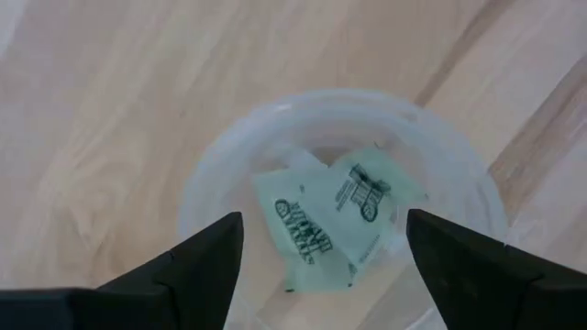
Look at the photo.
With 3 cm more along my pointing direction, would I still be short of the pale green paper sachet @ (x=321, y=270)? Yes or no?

No.

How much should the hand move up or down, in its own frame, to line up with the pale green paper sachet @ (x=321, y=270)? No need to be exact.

4 cm down.

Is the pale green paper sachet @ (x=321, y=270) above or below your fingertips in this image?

Below.

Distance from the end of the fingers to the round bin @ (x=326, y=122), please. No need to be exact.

6 cm.

